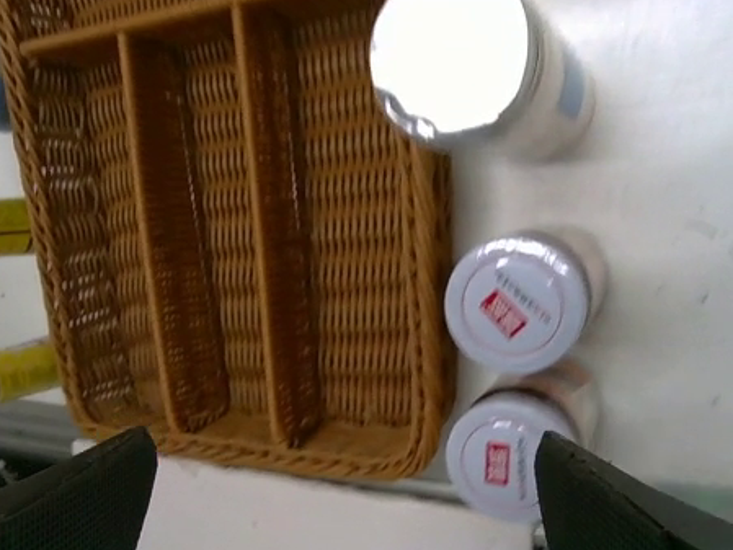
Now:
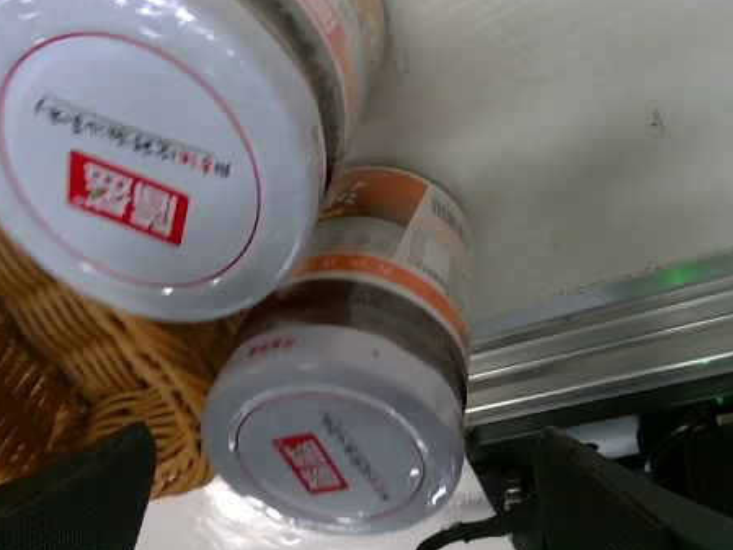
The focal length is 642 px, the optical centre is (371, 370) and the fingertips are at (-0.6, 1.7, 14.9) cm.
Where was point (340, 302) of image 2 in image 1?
[540, 399]
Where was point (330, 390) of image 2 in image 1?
[524, 430]
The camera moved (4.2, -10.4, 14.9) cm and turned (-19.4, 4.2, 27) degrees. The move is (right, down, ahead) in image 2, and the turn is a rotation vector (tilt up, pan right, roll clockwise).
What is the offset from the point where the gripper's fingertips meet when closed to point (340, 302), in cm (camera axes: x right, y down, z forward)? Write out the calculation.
Same point in image 1: (540, 399)
Lens distortion: small
Corrected for the turn = (540, 399) rotated by (19.4, -4.2, -27) degrees = (443, 111)
Parallax in y = 111 − 302 = -191 px
Pixels from centre = 111 − 370 = -259 px
Depth = (focal length × move down − pixels from centre × move ahead) ÷ parallax = (642 × (-10.4) − (-259) × 14.9) ÷ (-191) = (-6676.8 − (-3859.1)) ÷ (-191) = -2817.7 ÷ (-191) = 14.8 cm
Right of the camera = (x − centre x) × depth ÷ focal length = (340 − 371) × 14.8 ÷ 642 = -0.7 cm
Down from the camera = (y − centre y) × depth ÷ focal length = (302 − 370) × 14.8 ÷ 642 = -1.6 cm
Offset = (right, down, depth) − fingertips = (-0.7, -1.6, 14.8) − (-0.6, 1.7, 14.9) = (-0.1, -3.3, -0.1) cm
Would the fingertips close on that exact spot? no
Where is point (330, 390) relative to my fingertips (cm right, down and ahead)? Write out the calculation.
Same point in image 1: (524, 430)
Lens distortion: small
Corrected for the turn = (524, 430) rotated by (19.4, -4.2, -27) degrees = (441, 149)
Parallax in y = 149 − 390 = -241 px
Pixels from centre = 149 − 370 = -221 px
Depth = (focal length × move down − pixels from centre × move ahead) ÷ parallax = (642 × (-10.4) − (-221) × 14.9) ÷ (-241) = (-6676.8 − (-3292.9)) ÷ (-241) = -3383.9 ÷ (-241) = 14.0 cm
Right of the camera = (x − centre x) × depth ÷ focal length = (330 − 371) × 14.0 ÷ 642 = -0.9 cm
Down from the camera = (y − centre y) × depth ÷ focal length = (390 − 370) × 14.0 ÷ 642 = 0.4 cm
Offset = (right, down, depth) − fingertips = (-0.9, 0.4, 14.0) − (-0.6, 1.7, 14.9) = (-0.3, -1.3, -0.9) cm
Would the fingertips close on that exact spot? maybe
